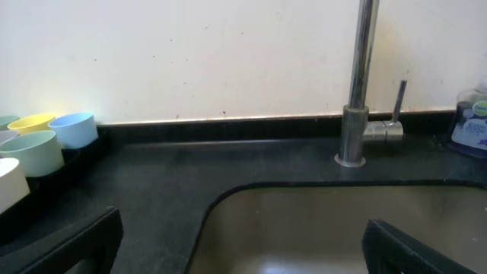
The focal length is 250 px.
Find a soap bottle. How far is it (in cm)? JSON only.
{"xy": [467, 133], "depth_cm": 41.5}
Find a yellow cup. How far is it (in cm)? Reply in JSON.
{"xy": [31, 124], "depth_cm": 51.7}
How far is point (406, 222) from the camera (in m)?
0.41
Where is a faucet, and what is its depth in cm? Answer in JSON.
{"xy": [361, 130], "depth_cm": 38.7}
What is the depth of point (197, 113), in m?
0.52
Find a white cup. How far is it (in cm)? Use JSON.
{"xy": [14, 186], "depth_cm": 33.0}
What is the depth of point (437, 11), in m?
0.41
